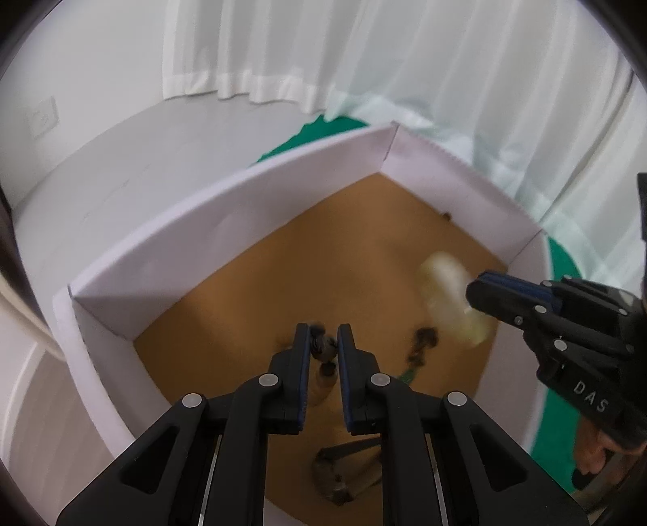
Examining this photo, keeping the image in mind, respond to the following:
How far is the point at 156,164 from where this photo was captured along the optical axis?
0.357 m

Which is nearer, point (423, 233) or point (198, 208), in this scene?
point (198, 208)

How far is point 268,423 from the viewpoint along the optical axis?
6.6cm

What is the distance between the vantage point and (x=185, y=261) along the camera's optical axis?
0.604ft

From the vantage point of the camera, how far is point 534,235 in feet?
0.886

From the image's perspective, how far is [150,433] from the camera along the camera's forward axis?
0.048 meters

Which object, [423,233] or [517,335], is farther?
[423,233]

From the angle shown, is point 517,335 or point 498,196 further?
point 498,196

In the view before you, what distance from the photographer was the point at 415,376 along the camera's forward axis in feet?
0.691

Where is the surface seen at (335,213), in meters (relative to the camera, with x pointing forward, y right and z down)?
(0.311, 0.017, -0.073)

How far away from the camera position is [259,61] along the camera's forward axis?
47.1cm

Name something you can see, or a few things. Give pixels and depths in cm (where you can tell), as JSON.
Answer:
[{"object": "blurred bangle", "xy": [449, 295]}, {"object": "dark chain", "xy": [423, 344]}, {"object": "white-walled box", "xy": [227, 226], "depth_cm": 20.4}]

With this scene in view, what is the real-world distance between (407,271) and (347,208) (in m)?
0.114

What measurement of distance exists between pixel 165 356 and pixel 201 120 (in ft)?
1.832

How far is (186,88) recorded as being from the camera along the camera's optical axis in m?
0.561

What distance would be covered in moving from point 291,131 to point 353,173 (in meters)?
0.249

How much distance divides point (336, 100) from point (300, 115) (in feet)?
0.346

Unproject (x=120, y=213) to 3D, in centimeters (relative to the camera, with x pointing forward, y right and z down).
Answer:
(28.2, -30.6, -8.9)
